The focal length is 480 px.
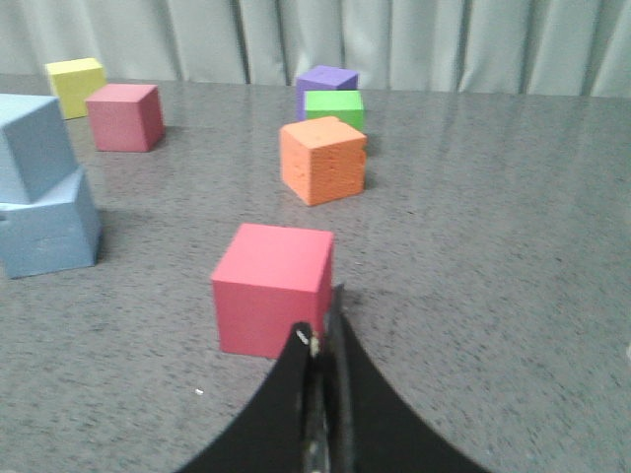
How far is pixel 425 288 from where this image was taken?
1.178 ft

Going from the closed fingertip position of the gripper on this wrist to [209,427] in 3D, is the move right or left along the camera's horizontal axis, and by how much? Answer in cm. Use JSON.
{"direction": "left", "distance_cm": 5.9}

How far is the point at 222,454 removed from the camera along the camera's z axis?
66 millimetres

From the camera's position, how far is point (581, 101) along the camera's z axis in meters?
0.70

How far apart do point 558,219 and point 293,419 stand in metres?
0.43

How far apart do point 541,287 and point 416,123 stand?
1.081 feet

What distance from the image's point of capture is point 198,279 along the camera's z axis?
0.37 meters

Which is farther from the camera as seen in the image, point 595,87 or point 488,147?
point 595,87

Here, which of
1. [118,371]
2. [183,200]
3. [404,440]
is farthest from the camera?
[183,200]

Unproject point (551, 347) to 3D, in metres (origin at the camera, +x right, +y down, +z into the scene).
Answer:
(0.152, 0.078, 0.311)

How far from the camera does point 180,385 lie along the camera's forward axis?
0.947ft

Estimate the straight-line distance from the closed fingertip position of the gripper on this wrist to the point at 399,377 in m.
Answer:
0.19

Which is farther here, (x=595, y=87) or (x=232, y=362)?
(x=595, y=87)

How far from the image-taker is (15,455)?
25.2 cm

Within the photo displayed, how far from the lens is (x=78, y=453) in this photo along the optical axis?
253mm

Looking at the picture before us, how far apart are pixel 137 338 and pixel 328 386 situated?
25.6cm

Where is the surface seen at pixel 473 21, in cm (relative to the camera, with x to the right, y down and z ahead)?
(22.7, -28.7, 68.9)

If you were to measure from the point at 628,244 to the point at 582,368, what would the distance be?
16.0cm

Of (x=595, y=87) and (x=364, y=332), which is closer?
(x=364, y=332)

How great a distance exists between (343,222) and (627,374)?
0.769 ft

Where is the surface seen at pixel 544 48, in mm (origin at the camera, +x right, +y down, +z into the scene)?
(330, -250, 695)

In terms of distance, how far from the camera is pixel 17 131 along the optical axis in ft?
1.09

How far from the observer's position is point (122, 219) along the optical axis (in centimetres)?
44.4

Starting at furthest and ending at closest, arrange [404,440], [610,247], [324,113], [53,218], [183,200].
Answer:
[324,113] → [183,200] → [610,247] → [53,218] → [404,440]

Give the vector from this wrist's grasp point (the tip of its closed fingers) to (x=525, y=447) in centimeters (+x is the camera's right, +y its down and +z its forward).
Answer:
(10.8, 8.3, 13.7)

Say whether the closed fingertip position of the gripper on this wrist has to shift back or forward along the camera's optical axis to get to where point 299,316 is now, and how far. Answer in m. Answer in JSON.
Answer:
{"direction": "forward", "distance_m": 0.164}

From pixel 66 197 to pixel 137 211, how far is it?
9.9 centimetres
